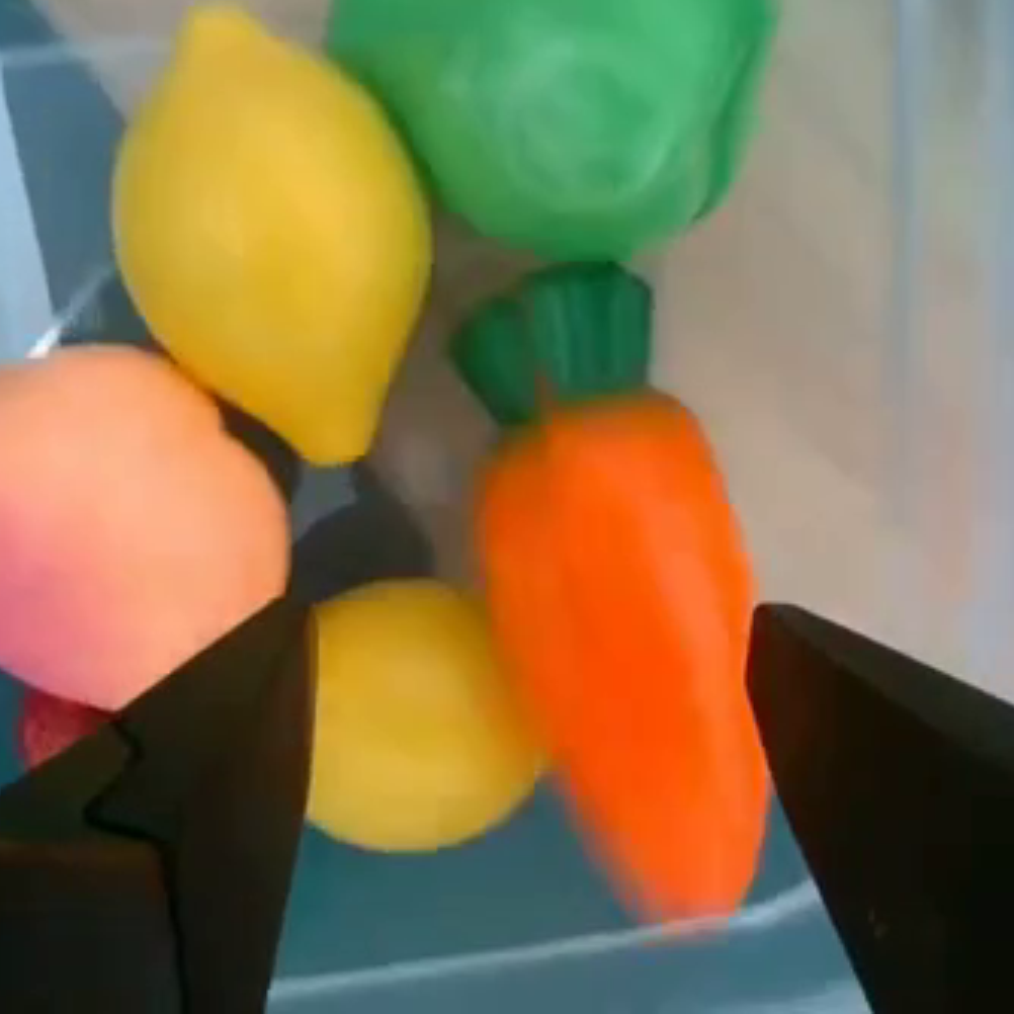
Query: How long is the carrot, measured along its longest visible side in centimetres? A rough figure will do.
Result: About 10 centimeters, I think.
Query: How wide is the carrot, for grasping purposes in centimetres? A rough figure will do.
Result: It measures about 4 centimeters.
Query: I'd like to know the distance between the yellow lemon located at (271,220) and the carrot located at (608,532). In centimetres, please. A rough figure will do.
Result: They're about 6 centimeters apart.
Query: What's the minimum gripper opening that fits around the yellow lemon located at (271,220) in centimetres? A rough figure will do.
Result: Around 4 centimeters, I'd say.
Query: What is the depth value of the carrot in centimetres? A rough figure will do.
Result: Around 14 centimeters.
